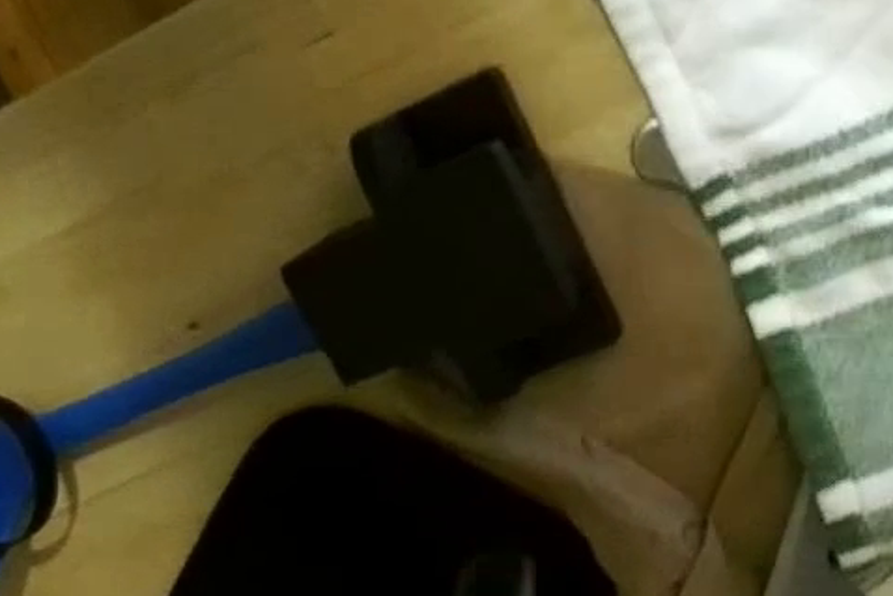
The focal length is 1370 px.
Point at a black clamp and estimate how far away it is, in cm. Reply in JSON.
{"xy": [447, 290], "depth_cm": 43.6}
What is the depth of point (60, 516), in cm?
53.5
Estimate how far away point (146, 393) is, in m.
0.502
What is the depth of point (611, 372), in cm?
48.4
